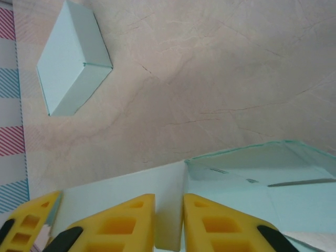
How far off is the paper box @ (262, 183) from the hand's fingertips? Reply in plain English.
The paper box @ (262, 183) is located 9.5 cm from the end effector's fingertips.
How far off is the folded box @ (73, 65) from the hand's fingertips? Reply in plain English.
The folded box @ (73, 65) is located 25.1 cm from the end effector's fingertips.
